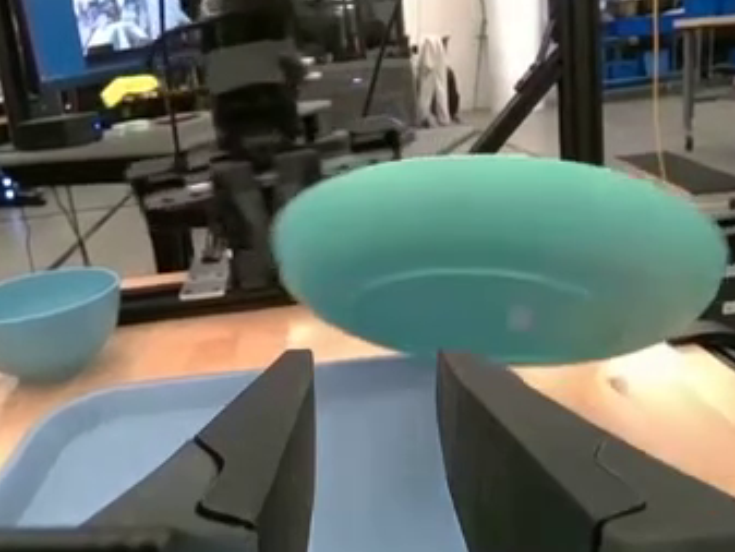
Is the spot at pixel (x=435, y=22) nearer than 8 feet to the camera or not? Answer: no
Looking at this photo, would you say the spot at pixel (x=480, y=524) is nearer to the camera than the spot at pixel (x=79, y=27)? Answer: yes
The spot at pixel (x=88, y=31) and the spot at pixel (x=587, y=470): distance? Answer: 4.4 feet
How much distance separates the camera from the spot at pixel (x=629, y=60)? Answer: 18.0 feet
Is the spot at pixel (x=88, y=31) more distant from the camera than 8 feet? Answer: no
